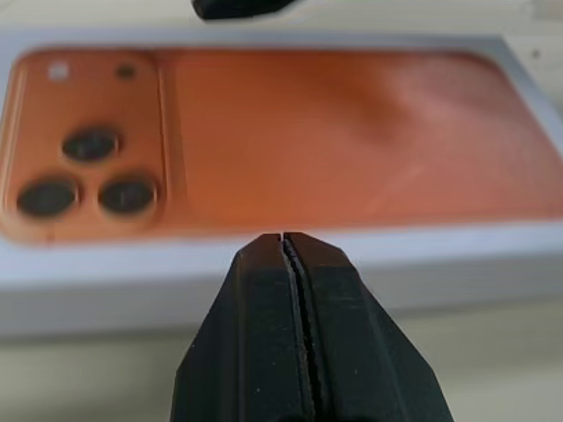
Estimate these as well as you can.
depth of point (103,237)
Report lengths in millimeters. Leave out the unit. 128
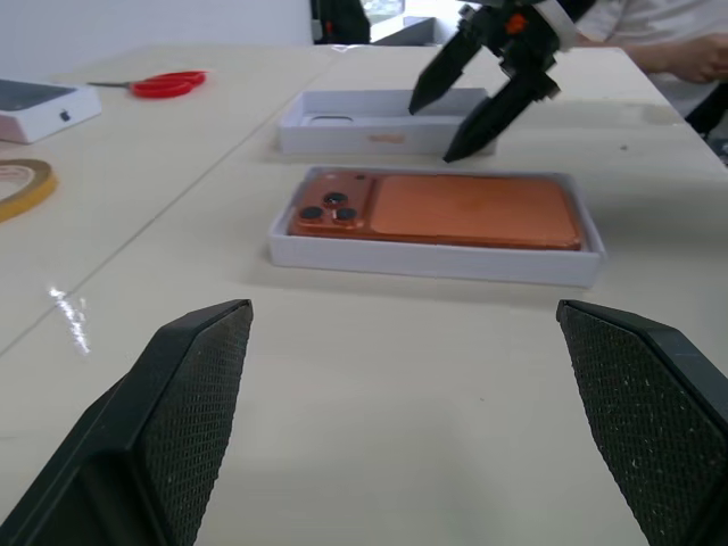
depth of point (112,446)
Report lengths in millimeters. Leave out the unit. 55
